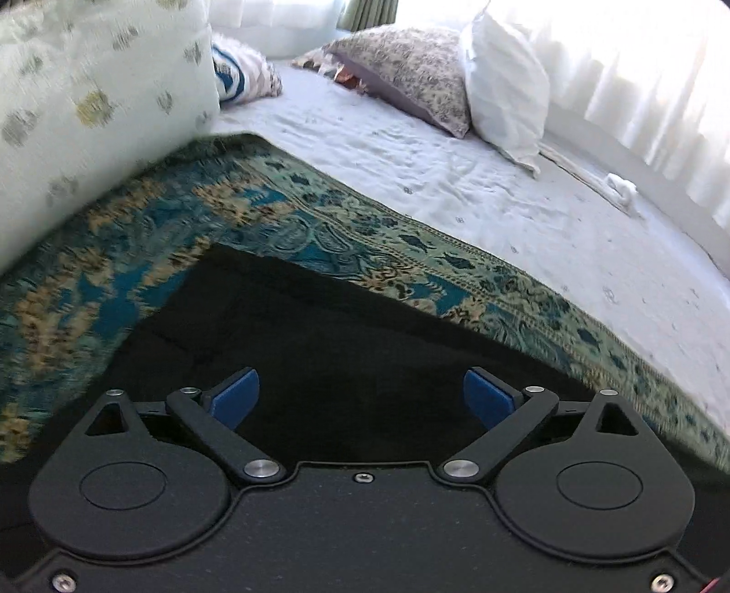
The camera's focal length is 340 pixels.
1. Give a pixel on a pale sheet, and its distance along the optical axis in inches.
<456, 183>, 19.8in
